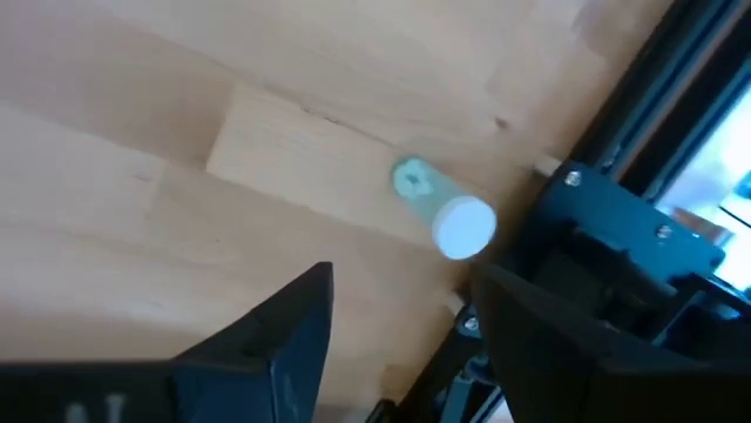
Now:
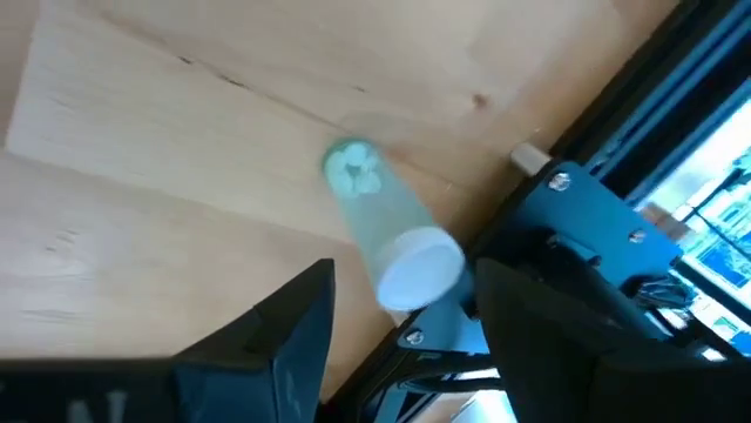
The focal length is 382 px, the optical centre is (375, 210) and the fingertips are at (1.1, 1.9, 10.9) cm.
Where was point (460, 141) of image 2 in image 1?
[489, 156]
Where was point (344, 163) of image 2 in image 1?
[405, 174]
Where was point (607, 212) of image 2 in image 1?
[623, 206]
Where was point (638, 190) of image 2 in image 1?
[653, 188]
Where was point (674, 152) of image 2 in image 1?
[677, 152]
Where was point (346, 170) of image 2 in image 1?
[407, 179]
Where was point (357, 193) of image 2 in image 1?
[416, 194]
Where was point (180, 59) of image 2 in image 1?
[302, 110]
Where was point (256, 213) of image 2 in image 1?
[345, 215]
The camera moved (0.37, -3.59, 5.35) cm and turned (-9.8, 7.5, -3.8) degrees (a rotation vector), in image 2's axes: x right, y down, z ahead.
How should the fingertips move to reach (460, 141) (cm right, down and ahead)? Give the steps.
Match in image 1: (489, 156)
Lens distortion: small
Without the rotation = (489, 156) rotated by (9.8, -7.5, 3.8) degrees = (445, 96)
Disparity in y = 96 − 141 = -45 px
Pixels from centre = 96 − 210 = -114 px
Depth = (focal length × move down − pixels from centre × move ahead) / disparity = (382 × (-3.59) − (-114) × 5.35) / (-45) = (-1371.38 − (-609.9)) / (-45) = -761.48 / (-45) = 16.9 cm
Right of the camera = (x − centre x) × depth / focal length = (460 − 375) × 16.9 / 382 = 3.8 cm
Down from the camera = (y − centre y) × depth / focal length = (141 − 210) × 16.9 / 382 = -3.1 cm
Offset = (right, down, depth) − fingertips = (3.8, -3.1, 16.9) − (1.1, 1.9, 10.9) = (2.7, -5.0, 6.0) cm
Between the fingers? no
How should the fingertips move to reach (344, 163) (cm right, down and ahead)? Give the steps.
Match in image 1: (405, 174)
Lens distortion: small
Without the rotation = (405, 174) rotated by (9.8, -7.5, 3.8) degrees = (360, 107)
Disparity in y = 107 − 163 = -56 px
Pixels from centre = 107 − 210 = -103 px
Depth = (focal length × move down − pixels from centre × move ahead) / disparity = (382 × (-3.59) − (-103) × 5.35) / (-56) = (-1371.38 − (-551.05)) / (-56) = -820.33 / (-56) = 14.6 cm
Right of the camera = (x − centre x) × depth / focal length = (344 − 375) × 14.6 / 382 = -1.2 cm
Down from the camera = (y − centre y) × depth / focal length = (163 − 210) × 14.6 / 382 = -1.8 cm
Offset = (right, down, depth) − fingertips = (-1.2, -1.8, 14.6) − (1.1, 1.9, 10.9) = (-2.3, -3.7, 3.7) cm
Between the fingers? no
